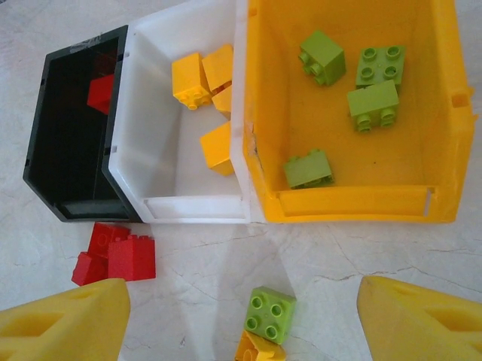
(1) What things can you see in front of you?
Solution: Plastic bins, toy bricks, gripper fingers
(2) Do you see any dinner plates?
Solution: No, there are no dinner plates in view.
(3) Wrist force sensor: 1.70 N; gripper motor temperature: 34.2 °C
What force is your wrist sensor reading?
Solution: 1.70 N
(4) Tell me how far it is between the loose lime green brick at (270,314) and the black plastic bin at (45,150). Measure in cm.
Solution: roughly 27.5 cm
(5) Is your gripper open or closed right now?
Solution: Open
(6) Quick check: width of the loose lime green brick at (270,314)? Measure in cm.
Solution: roughly 3.4 cm
